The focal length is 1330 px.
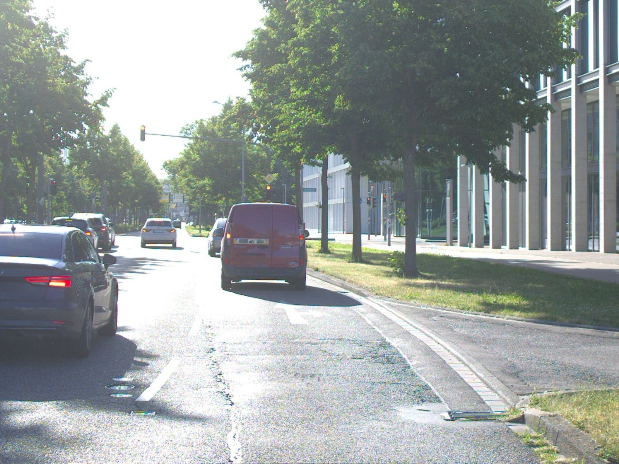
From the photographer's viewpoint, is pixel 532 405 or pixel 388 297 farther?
pixel 388 297

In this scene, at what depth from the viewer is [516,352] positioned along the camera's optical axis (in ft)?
50.8

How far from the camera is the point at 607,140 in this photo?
59.0 m

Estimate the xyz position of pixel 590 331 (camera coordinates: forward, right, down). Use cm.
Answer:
(1774, 375, 133)

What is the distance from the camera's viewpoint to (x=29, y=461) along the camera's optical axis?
8.29m

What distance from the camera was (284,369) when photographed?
1344cm

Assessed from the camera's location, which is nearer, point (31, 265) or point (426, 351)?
point (31, 265)

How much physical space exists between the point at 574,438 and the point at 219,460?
237 cm

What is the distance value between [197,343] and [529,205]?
51695mm

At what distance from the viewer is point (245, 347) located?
51.4ft

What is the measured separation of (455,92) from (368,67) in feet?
6.61

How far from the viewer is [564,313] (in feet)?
65.0

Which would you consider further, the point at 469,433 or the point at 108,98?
the point at 108,98

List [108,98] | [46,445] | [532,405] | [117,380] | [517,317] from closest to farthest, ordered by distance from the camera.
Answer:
[46,445]
[532,405]
[117,380]
[517,317]
[108,98]

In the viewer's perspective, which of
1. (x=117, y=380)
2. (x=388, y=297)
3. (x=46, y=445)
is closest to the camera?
(x=46, y=445)

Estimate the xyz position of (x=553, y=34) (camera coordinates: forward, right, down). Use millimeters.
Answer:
(29416, 5414, -4348)

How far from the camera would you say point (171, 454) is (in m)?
8.66

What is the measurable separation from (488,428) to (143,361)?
4.97m

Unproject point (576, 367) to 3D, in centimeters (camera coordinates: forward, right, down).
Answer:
(1399, 282, 142)

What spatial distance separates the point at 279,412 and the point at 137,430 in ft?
4.47

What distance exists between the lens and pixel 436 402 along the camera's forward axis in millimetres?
11442

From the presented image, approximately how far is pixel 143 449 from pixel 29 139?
43.4m

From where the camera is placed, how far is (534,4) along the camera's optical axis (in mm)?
28786
